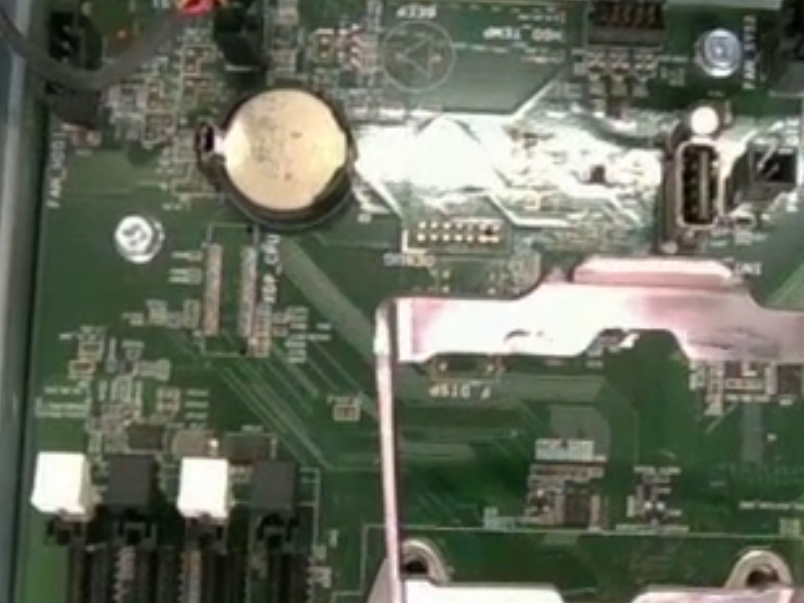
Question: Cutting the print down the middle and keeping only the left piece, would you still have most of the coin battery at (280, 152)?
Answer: Yes.

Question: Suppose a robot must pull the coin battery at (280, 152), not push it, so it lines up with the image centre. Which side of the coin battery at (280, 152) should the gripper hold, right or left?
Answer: Right.

